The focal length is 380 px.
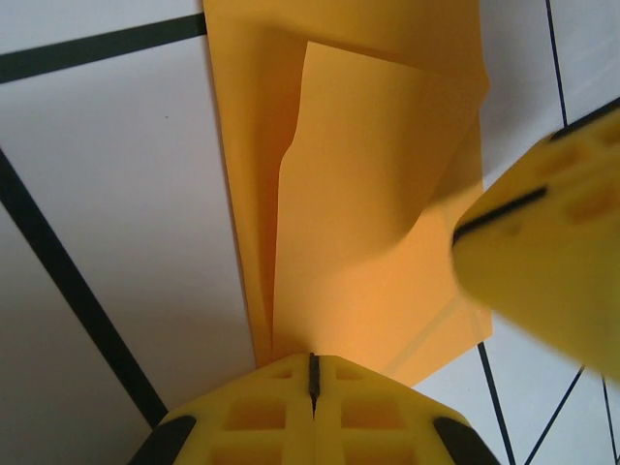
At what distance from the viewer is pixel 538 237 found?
0.07 m

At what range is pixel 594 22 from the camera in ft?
0.62

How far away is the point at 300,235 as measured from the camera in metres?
0.09

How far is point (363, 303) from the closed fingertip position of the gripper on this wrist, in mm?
24

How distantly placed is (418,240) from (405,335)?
2.9cm

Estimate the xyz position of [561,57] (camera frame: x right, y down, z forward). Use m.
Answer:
(0.113, -0.079, 0.169)

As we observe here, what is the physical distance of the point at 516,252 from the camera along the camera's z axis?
7.3 centimetres

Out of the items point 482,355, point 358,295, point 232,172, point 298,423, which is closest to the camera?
point 298,423

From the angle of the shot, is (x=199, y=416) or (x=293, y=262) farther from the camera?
(x=293, y=262)

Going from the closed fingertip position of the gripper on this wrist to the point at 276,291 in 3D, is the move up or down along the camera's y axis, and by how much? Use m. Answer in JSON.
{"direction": "up", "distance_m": 0.021}

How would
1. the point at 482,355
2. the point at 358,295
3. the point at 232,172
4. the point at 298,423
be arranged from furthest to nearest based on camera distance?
the point at 482,355 > the point at 358,295 > the point at 232,172 > the point at 298,423

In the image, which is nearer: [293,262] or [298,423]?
[298,423]

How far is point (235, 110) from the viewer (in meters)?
0.08

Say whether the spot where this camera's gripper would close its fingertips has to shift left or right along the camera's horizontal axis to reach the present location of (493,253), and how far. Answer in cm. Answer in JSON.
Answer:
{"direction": "right", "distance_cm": 3.7}

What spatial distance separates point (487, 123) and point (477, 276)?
7.6 cm

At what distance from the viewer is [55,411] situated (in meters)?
0.07

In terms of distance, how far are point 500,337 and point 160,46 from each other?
0.15m

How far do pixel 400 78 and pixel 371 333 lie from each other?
2.85 inches

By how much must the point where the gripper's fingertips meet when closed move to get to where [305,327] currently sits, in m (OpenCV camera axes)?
(-0.002, -0.011, 0.001)

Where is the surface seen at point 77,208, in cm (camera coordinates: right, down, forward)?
(-3.9, -0.4, 6.5)

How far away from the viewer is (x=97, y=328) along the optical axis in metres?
0.07

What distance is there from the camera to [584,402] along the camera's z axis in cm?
20.9

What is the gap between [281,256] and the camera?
0.292 feet

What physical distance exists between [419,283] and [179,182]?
79mm

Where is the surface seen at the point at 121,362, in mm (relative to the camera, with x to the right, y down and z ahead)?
(-35, 24, 70)

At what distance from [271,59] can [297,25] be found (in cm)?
1.2
